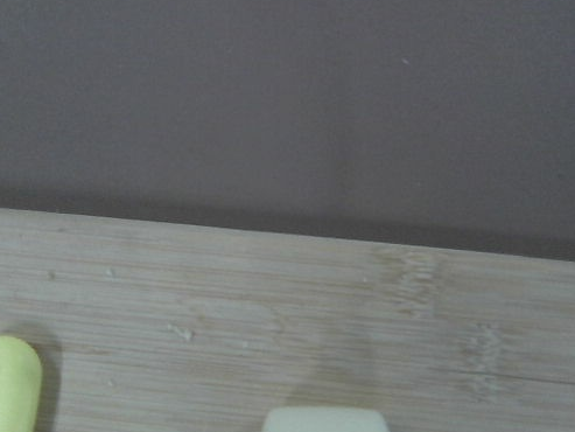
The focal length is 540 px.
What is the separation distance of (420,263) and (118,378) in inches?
3.81

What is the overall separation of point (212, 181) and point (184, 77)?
0.04 m

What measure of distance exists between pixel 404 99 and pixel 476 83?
2.4 centimetres

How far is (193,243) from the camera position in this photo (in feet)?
0.53

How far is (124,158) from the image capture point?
0.18 m

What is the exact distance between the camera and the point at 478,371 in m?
0.16

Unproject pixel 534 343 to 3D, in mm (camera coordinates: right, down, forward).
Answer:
(73, 38, 162)

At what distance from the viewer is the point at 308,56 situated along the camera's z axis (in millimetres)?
175

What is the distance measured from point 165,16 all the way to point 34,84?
49mm

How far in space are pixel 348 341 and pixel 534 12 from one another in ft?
0.39

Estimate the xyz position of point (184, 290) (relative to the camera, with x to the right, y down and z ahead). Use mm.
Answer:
(-31, 22, 163)

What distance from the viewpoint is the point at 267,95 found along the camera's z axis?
0.577 feet

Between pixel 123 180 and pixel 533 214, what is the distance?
133 mm

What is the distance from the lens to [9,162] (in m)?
0.18

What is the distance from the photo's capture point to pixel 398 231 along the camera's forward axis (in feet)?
0.58

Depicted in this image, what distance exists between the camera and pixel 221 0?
0.18 metres

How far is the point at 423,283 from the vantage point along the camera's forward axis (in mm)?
162

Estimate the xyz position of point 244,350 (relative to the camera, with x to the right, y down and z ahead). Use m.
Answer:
(-0.013, 0.040, 0.163)
